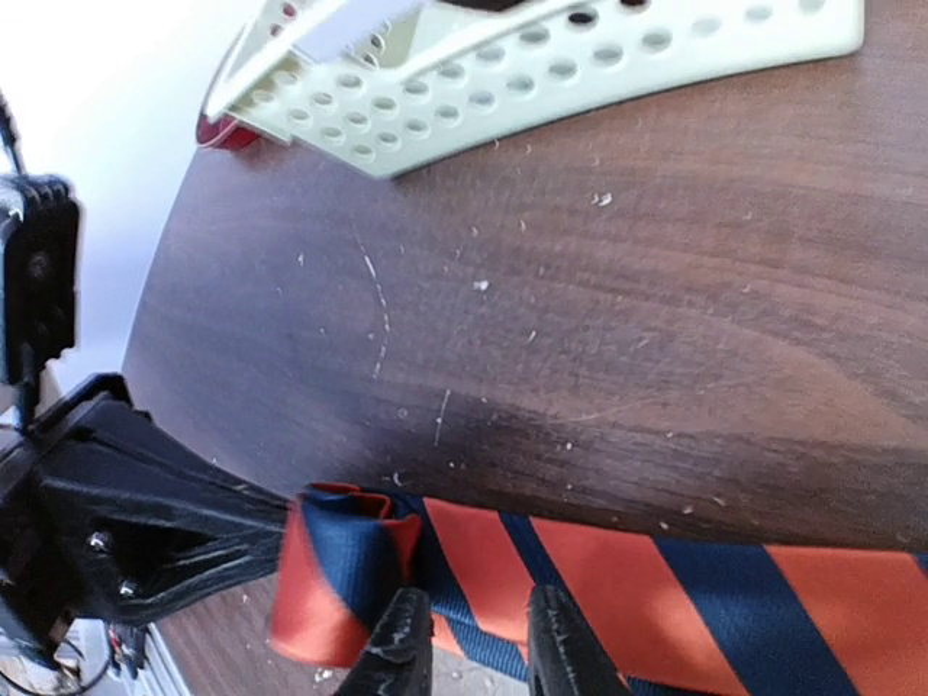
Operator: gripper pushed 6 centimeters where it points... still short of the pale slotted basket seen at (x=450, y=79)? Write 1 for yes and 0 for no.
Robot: 1
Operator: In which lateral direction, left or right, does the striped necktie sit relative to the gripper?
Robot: Right.
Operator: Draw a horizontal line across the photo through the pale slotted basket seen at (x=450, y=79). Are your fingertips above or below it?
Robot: Below.
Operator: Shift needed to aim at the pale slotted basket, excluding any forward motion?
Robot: Left: 0.8 centimeters, then up: 10.8 centimeters.
